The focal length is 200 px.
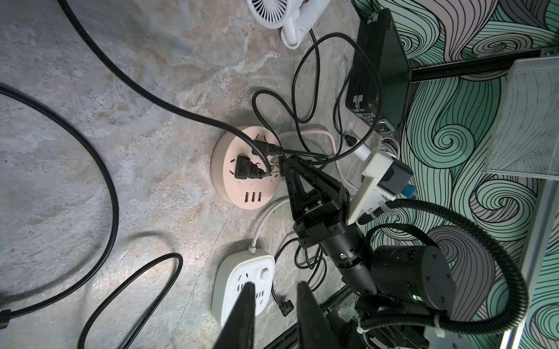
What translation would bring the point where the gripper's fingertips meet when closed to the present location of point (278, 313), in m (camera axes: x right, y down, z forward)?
(0.006, 0.218, 0.319)

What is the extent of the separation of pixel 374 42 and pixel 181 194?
496 mm

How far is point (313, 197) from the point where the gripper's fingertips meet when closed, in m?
0.175

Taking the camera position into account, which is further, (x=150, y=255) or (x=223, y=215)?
(x=223, y=215)

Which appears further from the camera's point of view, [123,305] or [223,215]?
[223,215]

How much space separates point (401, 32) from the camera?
549 mm

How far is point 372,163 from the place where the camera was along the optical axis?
222 millimetres

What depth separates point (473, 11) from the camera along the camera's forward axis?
1.488ft

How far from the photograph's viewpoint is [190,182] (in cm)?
23.7

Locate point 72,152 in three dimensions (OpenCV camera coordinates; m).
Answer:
(-0.168, -0.020, 0.161)

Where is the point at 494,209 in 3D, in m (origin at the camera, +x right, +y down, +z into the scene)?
(0.639, 0.085, 0.569)

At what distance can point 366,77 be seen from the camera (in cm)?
44.5

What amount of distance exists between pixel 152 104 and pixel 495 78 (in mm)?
886

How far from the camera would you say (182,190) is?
0.759 feet

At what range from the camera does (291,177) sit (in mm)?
270

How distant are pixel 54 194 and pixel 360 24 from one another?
0.606 m

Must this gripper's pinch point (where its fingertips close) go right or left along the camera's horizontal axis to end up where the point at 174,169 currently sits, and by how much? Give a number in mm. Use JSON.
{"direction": "left", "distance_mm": 114}

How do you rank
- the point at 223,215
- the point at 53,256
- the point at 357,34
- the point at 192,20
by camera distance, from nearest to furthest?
the point at 53,256 → the point at 192,20 → the point at 223,215 → the point at 357,34

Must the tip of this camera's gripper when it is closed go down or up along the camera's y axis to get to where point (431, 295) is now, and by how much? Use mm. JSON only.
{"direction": "down", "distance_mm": 57}

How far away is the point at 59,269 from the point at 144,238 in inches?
2.47

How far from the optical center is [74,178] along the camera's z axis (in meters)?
0.165

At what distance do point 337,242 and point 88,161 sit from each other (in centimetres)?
27.0

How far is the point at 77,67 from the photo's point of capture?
15.6 centimetres

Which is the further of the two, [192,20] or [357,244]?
[357,244]

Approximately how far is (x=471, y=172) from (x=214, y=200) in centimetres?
76.9

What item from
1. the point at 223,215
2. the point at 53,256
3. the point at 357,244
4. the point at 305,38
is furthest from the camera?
the point at 305,38

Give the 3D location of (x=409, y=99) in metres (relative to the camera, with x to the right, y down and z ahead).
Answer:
(0.492, -0.271, 0.717)
